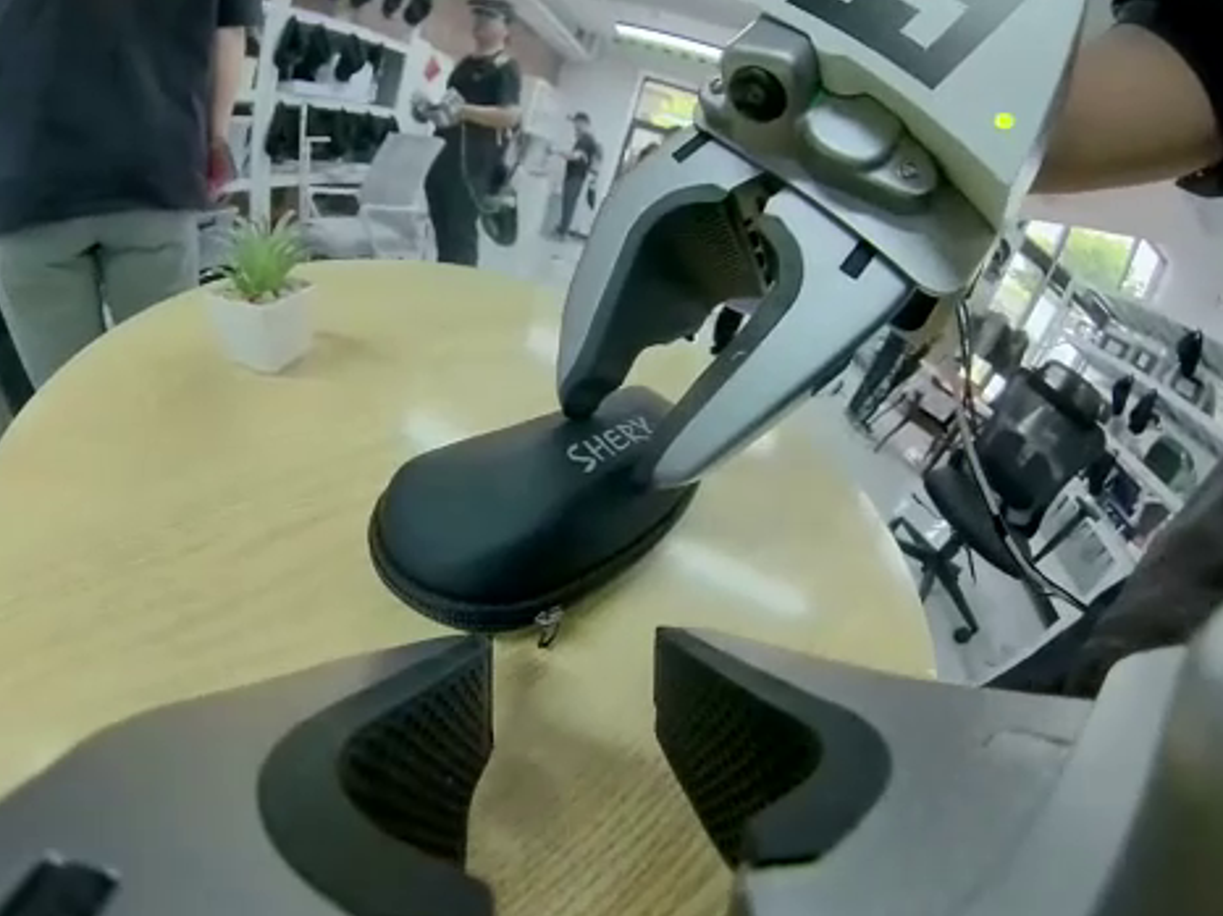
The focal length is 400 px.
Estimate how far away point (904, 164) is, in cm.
6.9
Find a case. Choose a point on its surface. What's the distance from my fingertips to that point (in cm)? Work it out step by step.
Where the fingertips would meet: at (603, 619), depth ≈ 11.0 cm
Case: at (502, 528), depth ≈ 10.9 cm
Ahead = object depth − fingertip depth = 10.9 − 11.0 = -0.1 cm
Right of the fingertips ≈ -2.9 cm
Down from the fingertips ≈ -2.8 cm
Distance = √(ahead² + right² + down²) = √((-0.1)² + (-2.9)² + (-2.8)²) = 4.0 cm
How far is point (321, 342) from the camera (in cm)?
24.7
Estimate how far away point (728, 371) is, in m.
0.096
